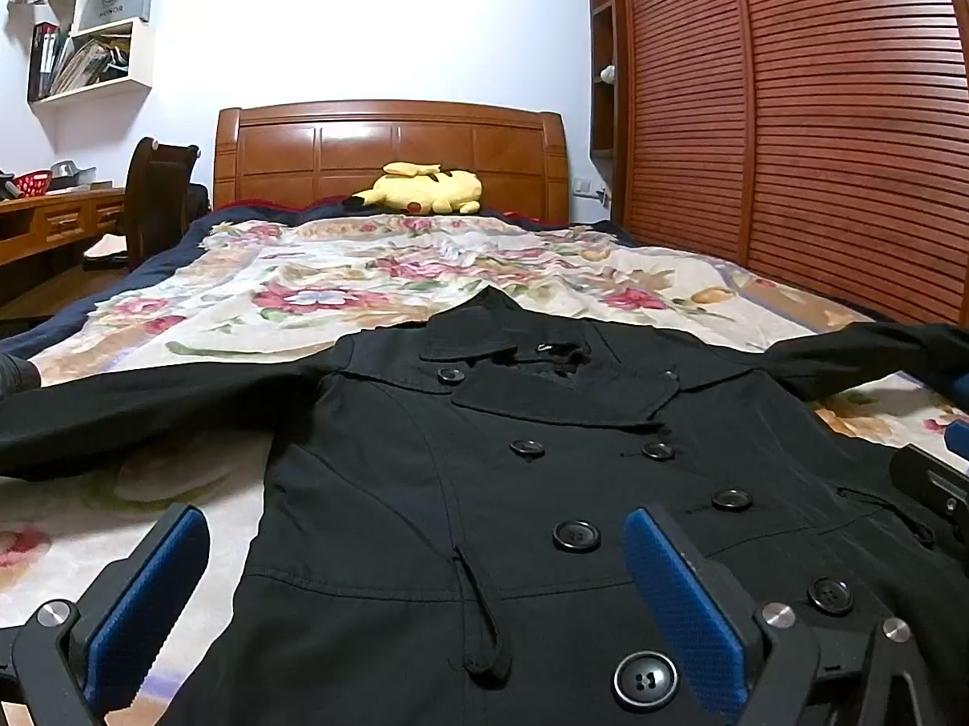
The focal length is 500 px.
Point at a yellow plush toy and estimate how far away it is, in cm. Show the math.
Pixel: (427, 191)
Edges: (371, 185), (482, 194)
Apparent size = sqrt((482 - 371)^2 + (194 - 185)^2) = 111 px
Actual size ≈ 36.3 cm
Distance = focal length * actual size / apparent size = 500 * 36.3 / 111 = 163.5 cm
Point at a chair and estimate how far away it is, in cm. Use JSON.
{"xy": [158, 195], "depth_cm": 113.2}
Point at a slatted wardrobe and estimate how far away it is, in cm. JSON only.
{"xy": [787, 75], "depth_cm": 66.2}
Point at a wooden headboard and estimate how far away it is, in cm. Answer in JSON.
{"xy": [387, 151], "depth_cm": 164.3}
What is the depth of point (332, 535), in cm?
21.8
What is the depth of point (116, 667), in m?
0.063
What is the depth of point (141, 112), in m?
1.517
